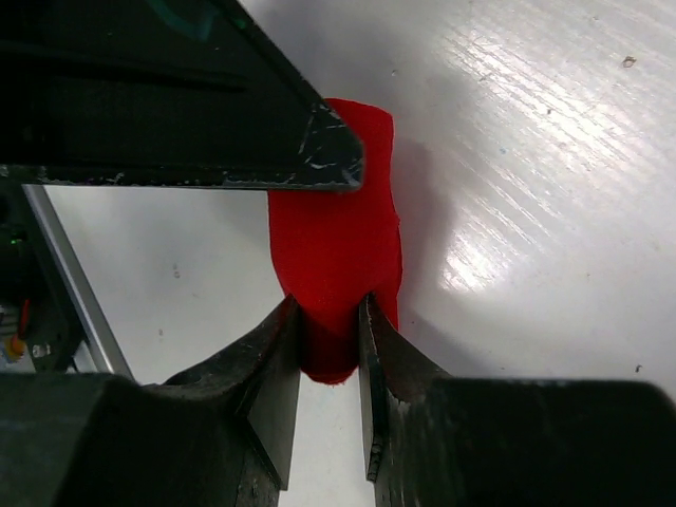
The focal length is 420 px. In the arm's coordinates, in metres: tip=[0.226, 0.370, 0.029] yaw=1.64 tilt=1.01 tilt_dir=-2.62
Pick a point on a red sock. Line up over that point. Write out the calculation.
Red sock: pixel (334, 242)
Where the gripper would land: (362, 297)
Error right in the image ≈ 0.015 m, ignoring height (the point only appears left of the landing spot because of the viewpoint)
Error up in the image ≈ 0.021 m
Image right, in the arm's axes = (cos(yaw), sin(yaw)) = (cos(1.64), sin(1.64)) = (-0.069, 0.998)
Image up, in the arm's axes = (-sin(yaw), cos(yaw)) = (-0.998, -0.069)
Move = error right · image right + error up · image up = 0.015 · (-0.069, 0.998) + 0.021 · (-0.998, -0.069) = (-0.022, 0.014) m
Goal = tip + move = (0.226, 0.370) + (-0.022, 0.014) = (0.204, 0.384) m
Length of the move = √((-0.022)² + 0.014²) = 0.026 m
Already lined up (within 0.02 m)? 0.026 ≥ 0.02, so no
